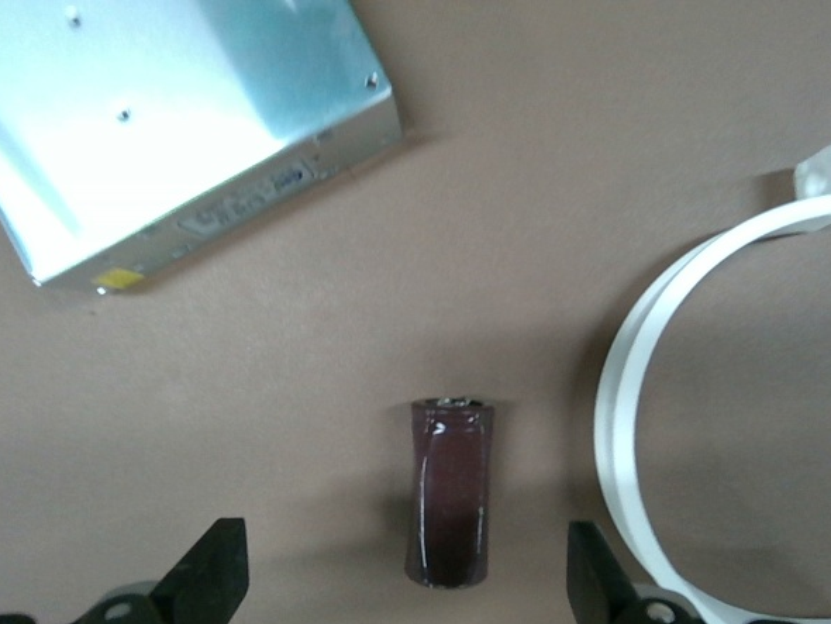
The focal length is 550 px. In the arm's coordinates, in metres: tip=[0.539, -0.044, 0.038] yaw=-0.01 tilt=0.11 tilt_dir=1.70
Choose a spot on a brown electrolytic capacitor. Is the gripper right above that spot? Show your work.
Brown electrolytic capacitor: at (451, 428)
Going straight down, the gripper lands at: (411, 528)
Gap right in the image ≈ 0.014 m
Gap up in the image ≈ 0.033 m
Image right, in the arm's axes = (cos(yaw), sin(yaw)) = (cos(-0.01), sin(-0.01)) = (1.000, -0.010)
Image up, in the arm's axes = (-sin(yaw), cos(yaw)) = (0.010, 1.000)
Move = gap right * image right + gap up * image up = 0.014 * (1.000, -0.010) + 0.033 * (0.010, 1.000) = (0.014, 0.033) m
Target = tip + move = (0.539, -0.044) + (0.014, 0.033) = (0.553, -0.011) m
Length of the move = sqrt(0.014^2 + 0.033^2) = 0.036 m
Lined up (within 0.02 m)? 0.036 >= 0.02, so no
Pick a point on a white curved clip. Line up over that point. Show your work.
White curved clip: at (828, 176)
Going straight down, the gripper lands at: (411, 528)
Gap right in the image ≈ 0.145 m
Gap up in the image ≈ 0.117 m
Image right, in the arm's axes = (cos(yaw), sin(yaw)) = (cos(-0.01), sin(-0.01)) = (1.000, -0.010)
Image up, in the arm's axes = (-sin(yaw), cos(yaw)) = (0.010, 1.000)
Move = gap right * image right + gap up * image up = 0.145 * (1.000, -0.010) + 0.117 * (0.010, 1.000) = (0.146, 0.116) m
Target = tip + move = (0.539, -0.044) + (0.146, 0.116) = (0.685, 0.072) m
Length of the move = sqrt(0.146^2 + 0.116^2) = 0.186 m
Lined up before moving (within 0.02 m)? 0.186 >= 0.02, so no
